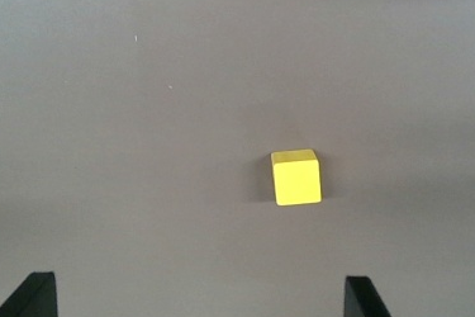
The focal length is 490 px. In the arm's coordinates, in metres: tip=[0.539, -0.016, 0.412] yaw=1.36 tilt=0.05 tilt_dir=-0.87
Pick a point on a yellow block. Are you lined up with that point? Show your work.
Yellow block: at (298, 184)
Where the gripper would land: (235, 105)
Error right in the image ≈ 0.070 m
Error up in the image ≈ -0.081 m
Image right, in the arm's axes = (cos(yaw), sin(yaw)) = (cos(1.36), sin(1.36)) = (0.209, 0.978)
Image up, in the arm's axes = (-sin(yaw), cos(yaw)) = (-0.978, 0.209)
Move = error right × image right + error up × image up = 0.070 × (0.209, 0.978) + (-0.081) × (-0.978, 0.209) = (0.094, 0.052) m
New position = tip + move = (0.539, -0.016) + (0.094, 0.052) = (0.633, 0.036) m
Length of the move = √(0.094² + 0.052²) = 0.107 m
Lined up (within 0.02 m)? 0.107 ≥ 0.02, so no
